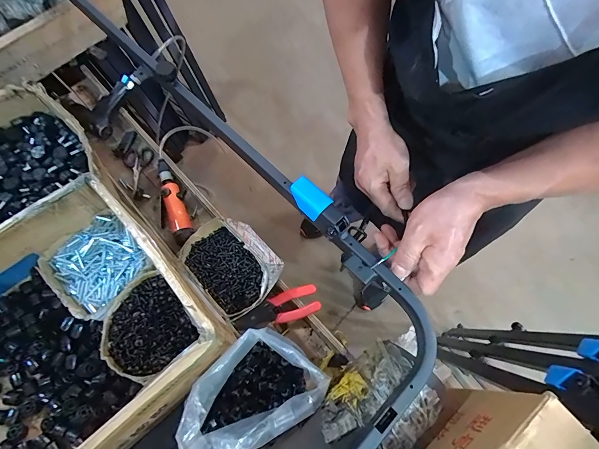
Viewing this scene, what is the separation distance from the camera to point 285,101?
180.8cm

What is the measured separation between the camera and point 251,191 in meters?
1.540

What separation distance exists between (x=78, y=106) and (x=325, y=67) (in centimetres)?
127.3

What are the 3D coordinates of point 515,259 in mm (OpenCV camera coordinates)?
(922, 149, 1393)

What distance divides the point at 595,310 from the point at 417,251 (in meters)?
1.462

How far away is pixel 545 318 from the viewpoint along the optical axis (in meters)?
1.327

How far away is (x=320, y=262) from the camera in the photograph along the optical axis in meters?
1.329

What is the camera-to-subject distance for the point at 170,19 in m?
1.134

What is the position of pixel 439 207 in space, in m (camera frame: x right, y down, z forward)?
(0.163, -0.019, 0.380)

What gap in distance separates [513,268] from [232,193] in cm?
126.9

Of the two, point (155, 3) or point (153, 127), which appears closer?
point (155, 3)

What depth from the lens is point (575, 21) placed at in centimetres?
24.3

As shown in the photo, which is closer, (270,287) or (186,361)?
(186,361)

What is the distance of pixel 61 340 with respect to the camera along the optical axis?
54.7 centimetres

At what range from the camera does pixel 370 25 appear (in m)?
0.429

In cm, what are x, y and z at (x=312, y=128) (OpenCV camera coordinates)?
(7.1, -52.4, 178.8)

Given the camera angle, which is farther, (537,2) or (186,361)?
(186,361)

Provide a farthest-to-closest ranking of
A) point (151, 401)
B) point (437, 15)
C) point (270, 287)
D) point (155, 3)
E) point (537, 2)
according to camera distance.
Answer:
1. point (155, 3)
2. point (270, 287)
3. point (151, 401)
4. point (437, 15)
5. point (537, 2)

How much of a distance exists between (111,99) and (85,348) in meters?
0.599

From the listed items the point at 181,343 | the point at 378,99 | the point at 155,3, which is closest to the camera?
the point at 378,99

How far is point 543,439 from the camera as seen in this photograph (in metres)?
0.299

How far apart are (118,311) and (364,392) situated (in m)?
0.397

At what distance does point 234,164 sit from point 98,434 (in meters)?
1.360
